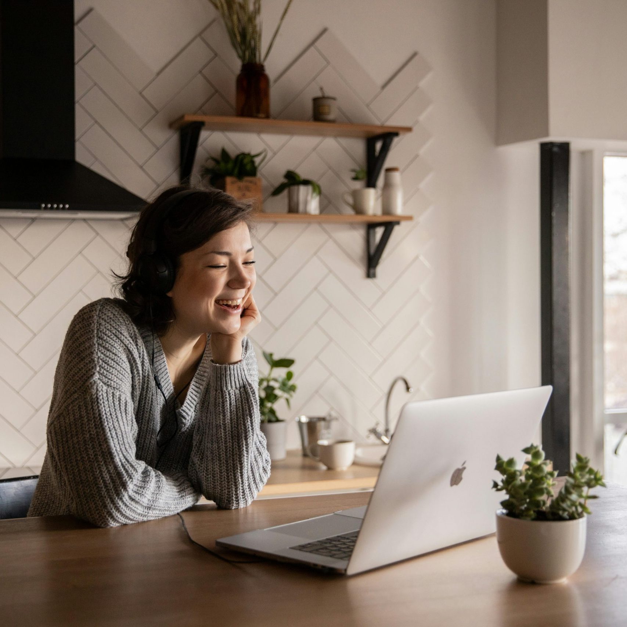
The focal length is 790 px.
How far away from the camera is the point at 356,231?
9.99ft

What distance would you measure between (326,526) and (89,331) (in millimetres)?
584

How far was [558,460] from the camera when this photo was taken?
122 inches

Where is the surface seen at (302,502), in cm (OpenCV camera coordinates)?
(-2, 34, 143)

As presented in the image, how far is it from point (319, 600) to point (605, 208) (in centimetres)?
274

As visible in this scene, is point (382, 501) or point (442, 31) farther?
point (442, 31)

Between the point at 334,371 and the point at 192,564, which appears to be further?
the point at 334,371

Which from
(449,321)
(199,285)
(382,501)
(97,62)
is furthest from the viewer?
(449,321)

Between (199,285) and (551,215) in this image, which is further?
(551,215)

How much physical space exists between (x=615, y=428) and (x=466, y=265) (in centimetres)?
92

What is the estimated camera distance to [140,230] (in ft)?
5.55

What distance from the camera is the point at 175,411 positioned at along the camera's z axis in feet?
5.41

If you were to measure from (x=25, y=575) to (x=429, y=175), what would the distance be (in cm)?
246

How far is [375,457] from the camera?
2904mm

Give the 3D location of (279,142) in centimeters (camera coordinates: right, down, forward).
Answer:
(-13, -63, 292)

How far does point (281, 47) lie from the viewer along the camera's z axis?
2.93m

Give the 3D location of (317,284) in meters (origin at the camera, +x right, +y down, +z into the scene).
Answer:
(0.01, -0.11, 3.00)

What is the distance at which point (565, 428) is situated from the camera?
3.10 meters

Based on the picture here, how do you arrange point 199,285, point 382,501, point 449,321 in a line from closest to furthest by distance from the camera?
1. point 382,501
2. point 199,285
3. point 449,321

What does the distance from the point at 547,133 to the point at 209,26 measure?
50.8 inches

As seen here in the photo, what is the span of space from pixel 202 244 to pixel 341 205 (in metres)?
1.45

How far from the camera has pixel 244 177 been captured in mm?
2721

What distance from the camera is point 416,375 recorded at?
314 centimetres
